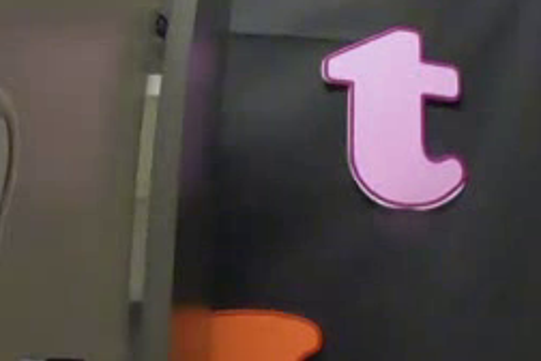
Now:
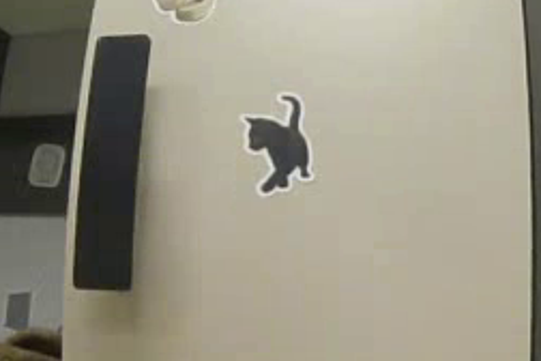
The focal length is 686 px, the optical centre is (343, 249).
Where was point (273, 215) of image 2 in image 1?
out of view
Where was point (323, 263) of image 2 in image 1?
out of view
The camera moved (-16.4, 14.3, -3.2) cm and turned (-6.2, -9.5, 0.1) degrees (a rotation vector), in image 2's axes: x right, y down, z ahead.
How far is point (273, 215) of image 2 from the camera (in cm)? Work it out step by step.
Same point in image 1: out of view, so can't triangulate
Depth ≈ 36.3 cm
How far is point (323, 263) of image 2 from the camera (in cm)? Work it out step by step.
Same point in image 1: out of view, so can't triangulate
Depth ≈ 36.0 cm
